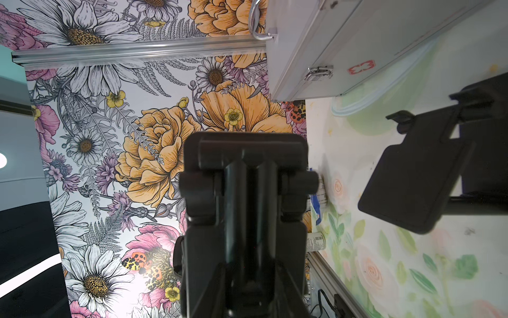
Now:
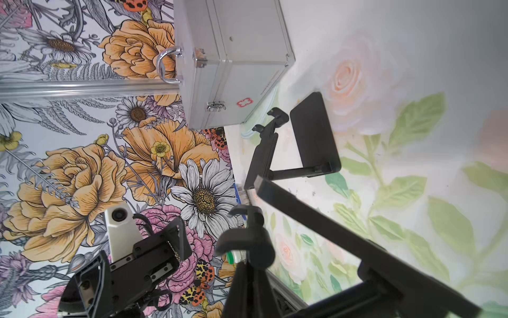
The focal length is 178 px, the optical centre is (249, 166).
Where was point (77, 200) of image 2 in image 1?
[163, 157]
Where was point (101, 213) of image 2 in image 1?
[180, 172]
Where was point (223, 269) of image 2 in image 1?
hidden
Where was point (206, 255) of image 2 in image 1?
hidden
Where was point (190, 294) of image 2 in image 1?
hidden
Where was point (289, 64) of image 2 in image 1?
out of view
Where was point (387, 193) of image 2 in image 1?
out of view
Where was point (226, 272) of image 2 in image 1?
hidden
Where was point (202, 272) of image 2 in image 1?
hidden
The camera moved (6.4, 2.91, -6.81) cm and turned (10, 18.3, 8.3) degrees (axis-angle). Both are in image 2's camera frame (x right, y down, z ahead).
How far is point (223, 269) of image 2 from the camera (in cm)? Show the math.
In image 1: hidden, so can't triangulate
Depth ≈ 70.6 cm
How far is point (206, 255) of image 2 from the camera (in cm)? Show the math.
In image 1: hidden, so can't triangulate
Depth ≈ 69.2 cm
